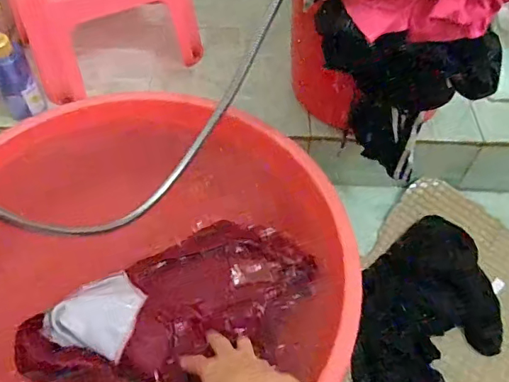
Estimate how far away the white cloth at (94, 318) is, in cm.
58.7
